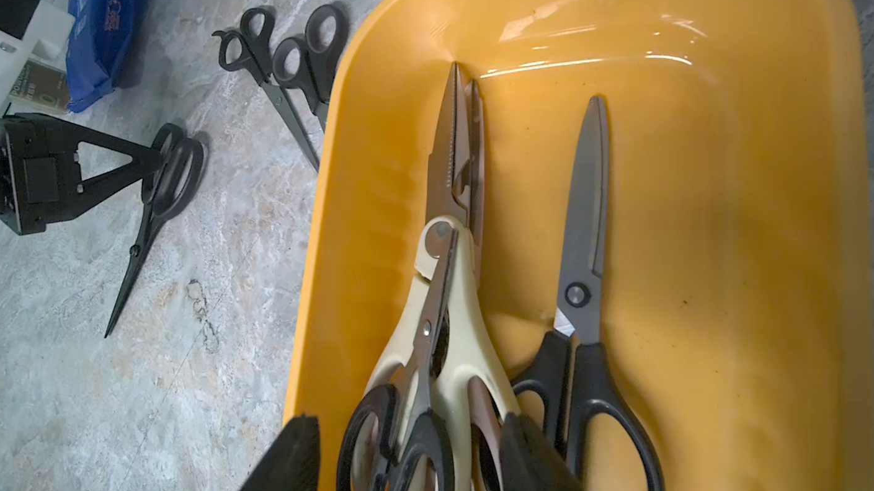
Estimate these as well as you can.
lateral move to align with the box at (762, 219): 12.1 centimeters right
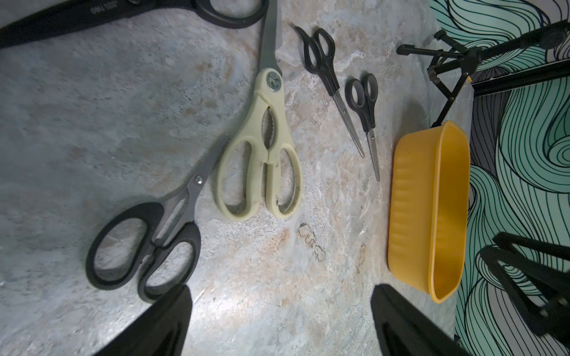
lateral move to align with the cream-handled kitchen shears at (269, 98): 1.0 centimeters left
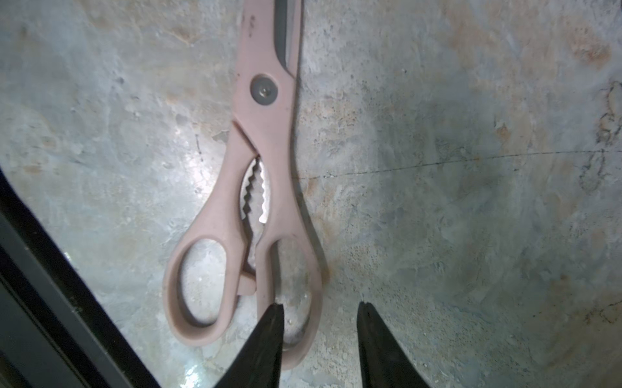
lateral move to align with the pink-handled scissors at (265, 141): 2.4 centimeters left
